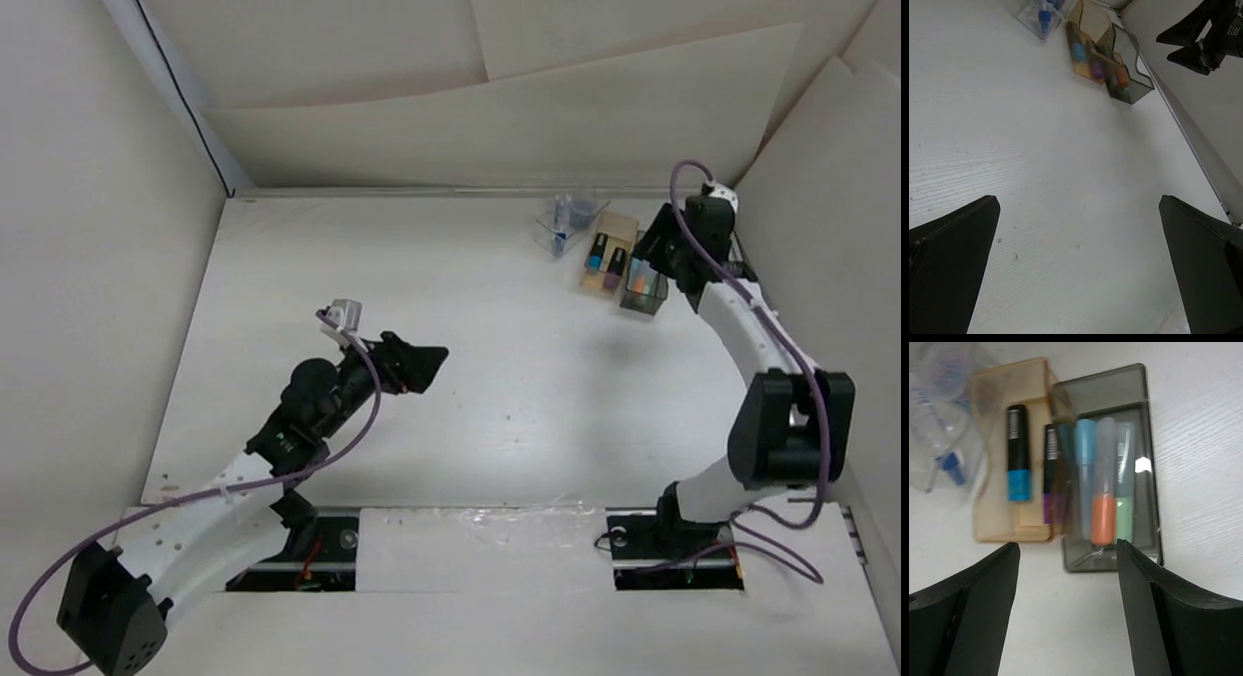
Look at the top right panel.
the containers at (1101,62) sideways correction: Right 0.032 m
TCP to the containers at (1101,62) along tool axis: 0.421 m
